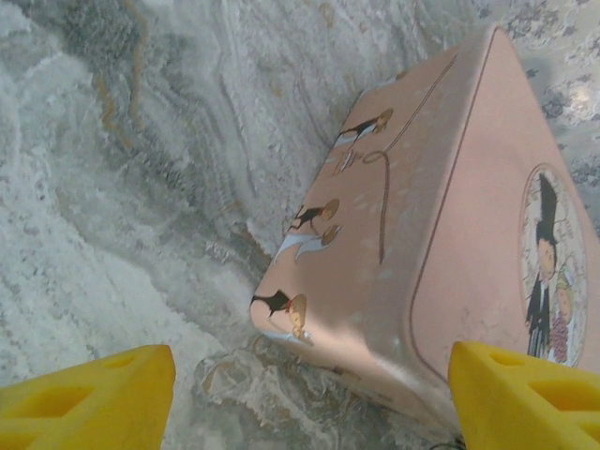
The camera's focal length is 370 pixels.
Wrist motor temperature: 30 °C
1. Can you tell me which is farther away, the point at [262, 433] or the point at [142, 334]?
the point at [262, 433]
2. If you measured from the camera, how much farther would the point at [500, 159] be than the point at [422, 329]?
2.0 in
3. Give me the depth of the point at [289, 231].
7.4 in
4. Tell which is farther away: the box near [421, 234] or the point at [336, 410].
the point at [336, 410]
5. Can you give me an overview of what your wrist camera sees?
A pinkish box decorated with cartoon figures, including a couple in an oval frame, rests on a grey, marble-patterned surface. Two yellow gripper fingers reach in from the bottom corners, and a patch of a different, speckled pattern shows at the upper right.
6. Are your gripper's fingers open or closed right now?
Open, with a wide gap
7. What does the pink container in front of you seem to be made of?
It seems to be made of thin metal, like a tin, judging by its shiny rounded edges.
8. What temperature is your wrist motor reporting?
30 °C
